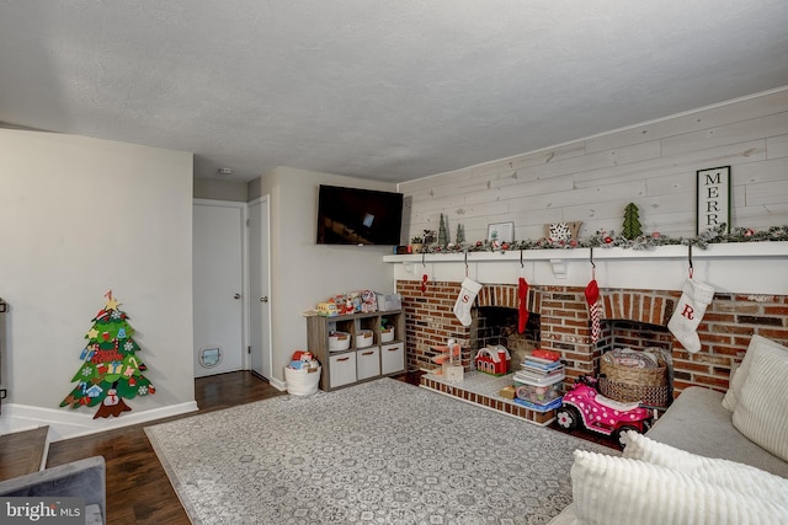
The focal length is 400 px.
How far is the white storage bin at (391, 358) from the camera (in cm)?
446.5
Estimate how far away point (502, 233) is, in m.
3.846
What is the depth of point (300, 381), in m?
3.807
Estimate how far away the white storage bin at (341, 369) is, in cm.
403.9
